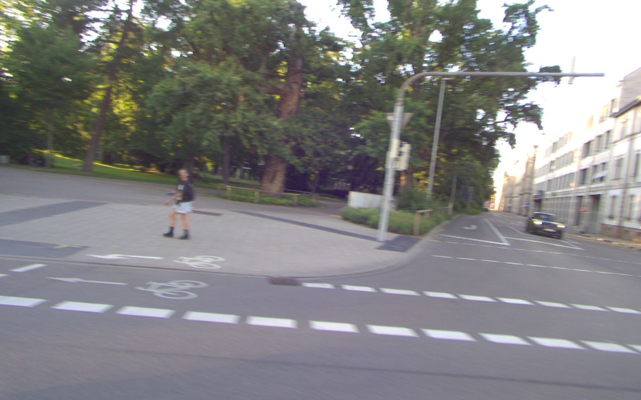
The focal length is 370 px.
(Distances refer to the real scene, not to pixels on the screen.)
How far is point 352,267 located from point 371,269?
0.39m

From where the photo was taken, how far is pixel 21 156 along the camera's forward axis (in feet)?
115

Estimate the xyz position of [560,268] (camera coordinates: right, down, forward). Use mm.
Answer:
(7055, 1930, 10745)

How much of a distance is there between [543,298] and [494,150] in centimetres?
2667

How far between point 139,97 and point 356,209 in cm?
2164

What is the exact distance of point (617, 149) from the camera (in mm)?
36656

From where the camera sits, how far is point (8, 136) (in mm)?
33780

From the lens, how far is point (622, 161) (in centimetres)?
3475

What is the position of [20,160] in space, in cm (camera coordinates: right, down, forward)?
(-2725, -348, 3516)

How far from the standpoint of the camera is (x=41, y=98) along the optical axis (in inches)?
972

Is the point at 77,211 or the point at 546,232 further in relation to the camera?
the point at 546,232

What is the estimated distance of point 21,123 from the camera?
34.7 metres

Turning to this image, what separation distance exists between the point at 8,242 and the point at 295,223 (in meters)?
8.55

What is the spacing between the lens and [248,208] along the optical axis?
59.7ft

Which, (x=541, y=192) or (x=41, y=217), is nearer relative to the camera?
(x=41, y=217)

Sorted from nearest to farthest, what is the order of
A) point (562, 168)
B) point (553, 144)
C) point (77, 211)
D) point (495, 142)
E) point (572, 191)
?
point (77, 211)
point (495, 142)
point (572, 191)
point (562, 168)
point (553, 144)

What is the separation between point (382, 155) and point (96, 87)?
21629mm

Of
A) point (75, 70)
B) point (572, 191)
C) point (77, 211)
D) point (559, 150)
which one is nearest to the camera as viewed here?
point (77, 211)

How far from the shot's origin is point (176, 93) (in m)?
20.9

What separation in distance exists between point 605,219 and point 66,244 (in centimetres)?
4577

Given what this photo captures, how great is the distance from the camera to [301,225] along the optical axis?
13.7 metres

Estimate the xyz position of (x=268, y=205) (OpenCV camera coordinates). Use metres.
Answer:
(-3.00, 0.34, 22.05)

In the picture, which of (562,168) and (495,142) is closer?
(495,142)
